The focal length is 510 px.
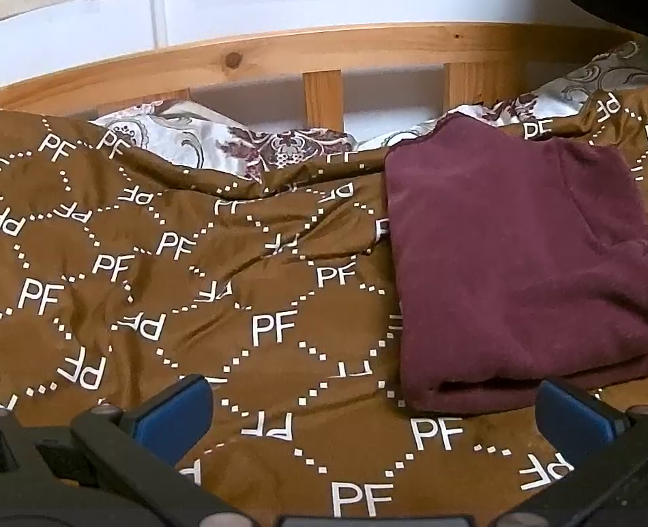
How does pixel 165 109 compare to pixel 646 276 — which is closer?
pixel 646 276

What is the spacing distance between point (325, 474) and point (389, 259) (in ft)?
0.682

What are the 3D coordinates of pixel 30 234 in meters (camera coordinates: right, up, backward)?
(-0.245, 0.022, -0.368)

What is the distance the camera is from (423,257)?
1.085ft

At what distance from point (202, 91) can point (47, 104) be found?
0.208m

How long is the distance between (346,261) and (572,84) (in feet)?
1.295

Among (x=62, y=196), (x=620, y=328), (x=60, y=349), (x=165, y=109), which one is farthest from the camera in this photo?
(x=165, y=109)

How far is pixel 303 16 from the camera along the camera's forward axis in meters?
0.625

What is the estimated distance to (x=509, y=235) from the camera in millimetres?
337

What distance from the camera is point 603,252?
0.317 m

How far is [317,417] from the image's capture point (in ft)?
0.982

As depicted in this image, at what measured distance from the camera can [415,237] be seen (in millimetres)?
353

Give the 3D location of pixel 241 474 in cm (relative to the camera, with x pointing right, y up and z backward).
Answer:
(-4.6, -11.3, -25.4)

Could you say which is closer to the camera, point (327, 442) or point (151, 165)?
point (327, 442)

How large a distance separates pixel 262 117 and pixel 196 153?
0.124 metres

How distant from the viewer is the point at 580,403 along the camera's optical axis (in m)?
0.105

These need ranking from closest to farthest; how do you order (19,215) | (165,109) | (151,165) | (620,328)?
(620,328) < (19,215) < (151,165) < (165,109)

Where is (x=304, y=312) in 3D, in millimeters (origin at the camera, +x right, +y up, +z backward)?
(-15, -36, -374)

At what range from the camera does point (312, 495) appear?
0.817ft

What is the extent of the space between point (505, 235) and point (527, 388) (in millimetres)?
112

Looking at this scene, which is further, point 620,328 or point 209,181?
point 209,181

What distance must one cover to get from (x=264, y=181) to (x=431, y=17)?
1.218ft

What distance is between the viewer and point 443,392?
28.3 centimetres
